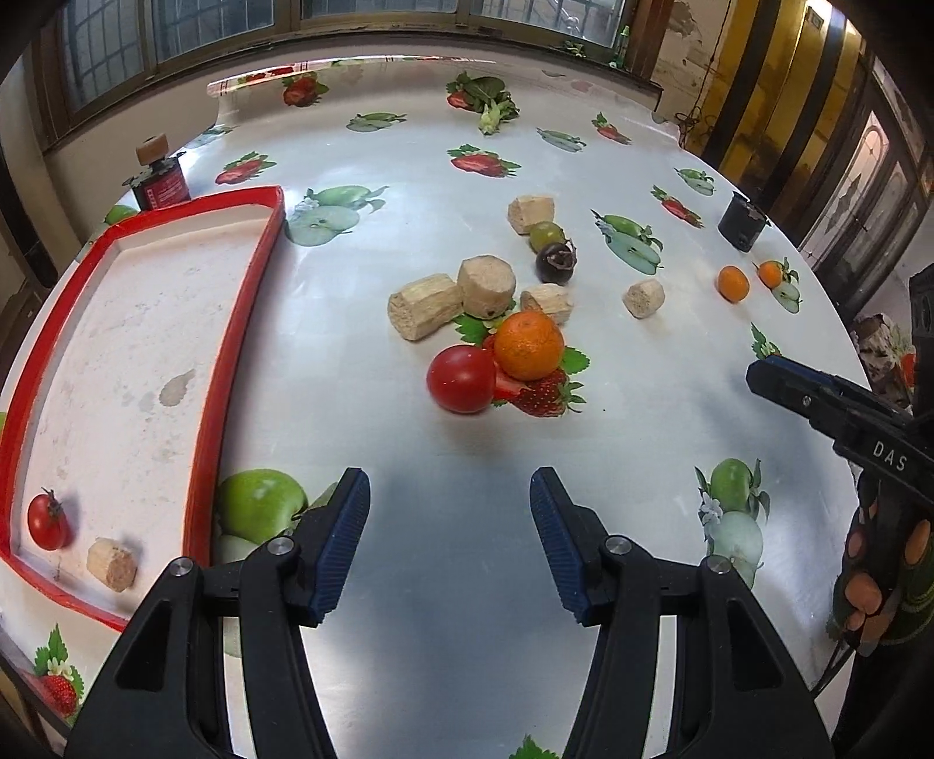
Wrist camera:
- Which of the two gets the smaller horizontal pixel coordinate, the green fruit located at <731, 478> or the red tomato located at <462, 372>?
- the red tomato
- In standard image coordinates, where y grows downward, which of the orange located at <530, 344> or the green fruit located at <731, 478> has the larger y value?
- the green fruit
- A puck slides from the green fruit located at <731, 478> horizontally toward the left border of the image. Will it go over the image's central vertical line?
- yes
